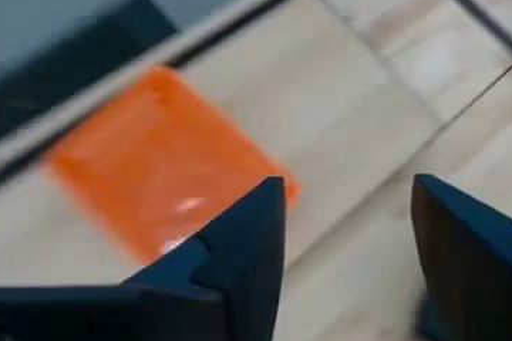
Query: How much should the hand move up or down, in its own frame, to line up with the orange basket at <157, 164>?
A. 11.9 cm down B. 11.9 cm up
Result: A. 11.9 cm down
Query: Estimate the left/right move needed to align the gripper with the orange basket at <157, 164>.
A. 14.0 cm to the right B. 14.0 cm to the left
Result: B. 14.0 cm to the left
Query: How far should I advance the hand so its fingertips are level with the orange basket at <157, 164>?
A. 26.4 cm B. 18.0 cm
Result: A. 26.4 cm
